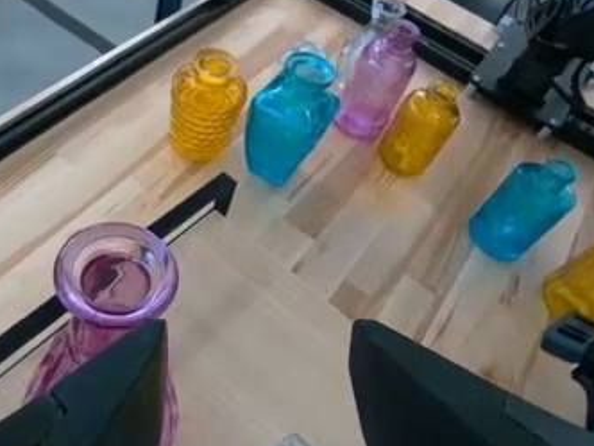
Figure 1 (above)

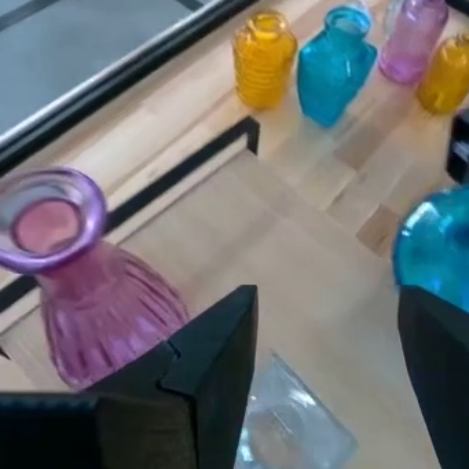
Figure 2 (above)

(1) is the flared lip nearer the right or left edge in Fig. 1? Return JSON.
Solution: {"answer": "left"}
